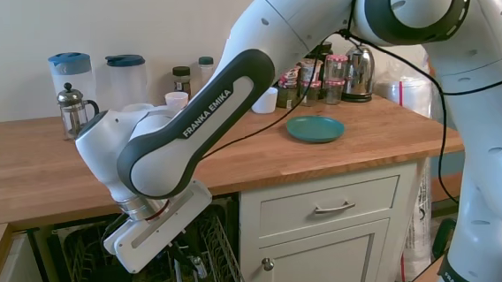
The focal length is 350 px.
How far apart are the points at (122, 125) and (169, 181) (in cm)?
14.1
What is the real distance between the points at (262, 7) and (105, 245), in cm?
44.8
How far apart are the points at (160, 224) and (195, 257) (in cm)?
11.2
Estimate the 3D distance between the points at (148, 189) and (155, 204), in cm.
13.2
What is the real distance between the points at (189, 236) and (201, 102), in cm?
32.3
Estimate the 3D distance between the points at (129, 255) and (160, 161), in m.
0.23
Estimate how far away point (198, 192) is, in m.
0.66
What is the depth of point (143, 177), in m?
0.45
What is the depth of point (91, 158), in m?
0.54
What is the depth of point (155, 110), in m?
0.56
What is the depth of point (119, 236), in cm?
58.4
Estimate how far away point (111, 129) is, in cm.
53.7
